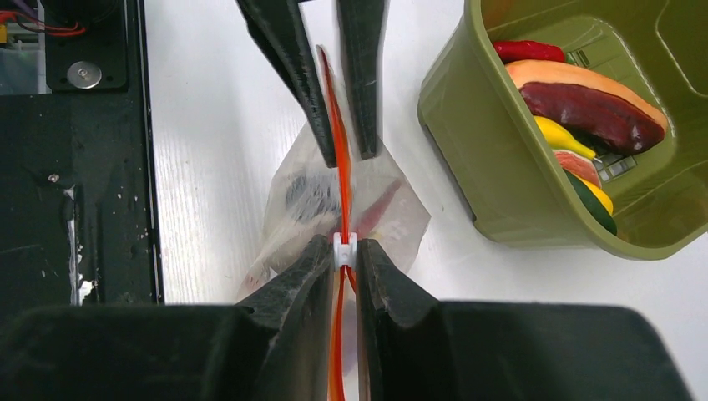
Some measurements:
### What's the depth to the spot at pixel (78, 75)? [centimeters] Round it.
Roughly 35 centimeters.

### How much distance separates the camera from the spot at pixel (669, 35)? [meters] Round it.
Looks like 0.47 meters.

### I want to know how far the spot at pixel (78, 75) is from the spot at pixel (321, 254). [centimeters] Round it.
Close to 38 centimeters.

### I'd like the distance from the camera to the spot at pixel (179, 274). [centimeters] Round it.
The camera is 34 centimeters from the spot at pixel (179, 274).

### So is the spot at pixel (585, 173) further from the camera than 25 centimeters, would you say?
Yes.

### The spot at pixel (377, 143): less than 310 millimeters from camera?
Yes.

